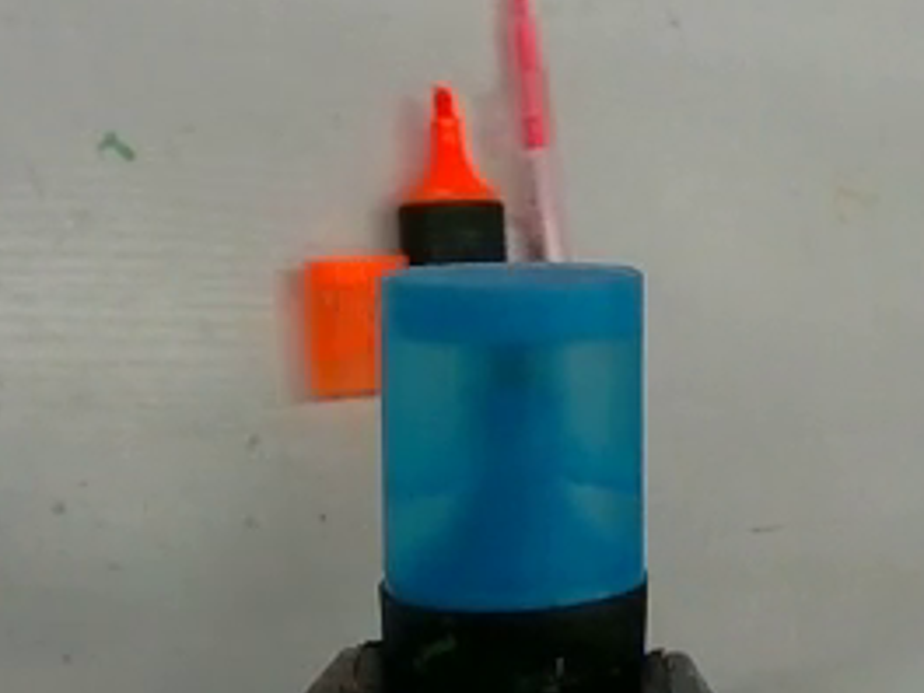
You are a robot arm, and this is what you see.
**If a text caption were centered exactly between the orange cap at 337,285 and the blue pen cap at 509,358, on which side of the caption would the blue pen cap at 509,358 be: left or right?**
right

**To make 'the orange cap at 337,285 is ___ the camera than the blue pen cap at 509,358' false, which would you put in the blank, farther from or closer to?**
closer to

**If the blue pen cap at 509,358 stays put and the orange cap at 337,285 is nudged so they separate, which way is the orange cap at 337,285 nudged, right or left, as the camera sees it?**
left

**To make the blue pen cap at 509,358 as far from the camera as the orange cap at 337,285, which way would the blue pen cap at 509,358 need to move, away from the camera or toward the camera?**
away from the camera

